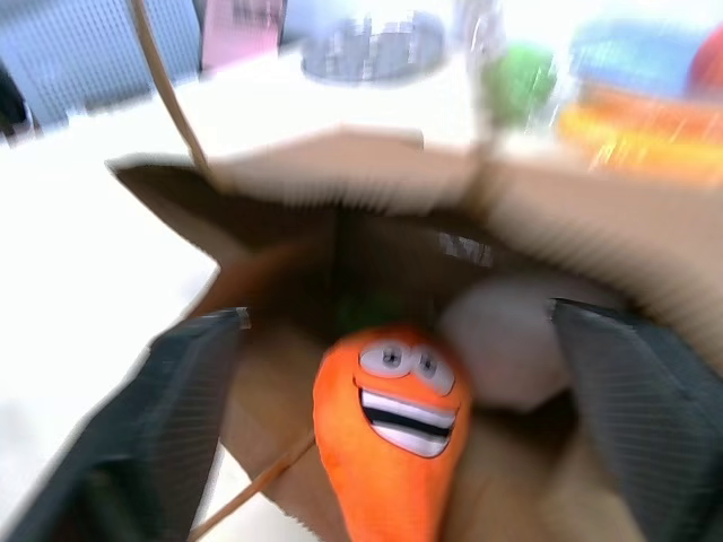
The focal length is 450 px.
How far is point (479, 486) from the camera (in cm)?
15.0
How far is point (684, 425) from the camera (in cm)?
6.1
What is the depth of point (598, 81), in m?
0.41
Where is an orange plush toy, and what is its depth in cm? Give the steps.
Location: (392, 400)
Edge pixels: (315, 434), (467, 434)
Span in the image = 467 − 315 = 152 px
True span ≈ 5.2 cm
Depth = focal length × true span ÷ span in the image = 450 × 5.2 ÷ 152 = 15.4 cm
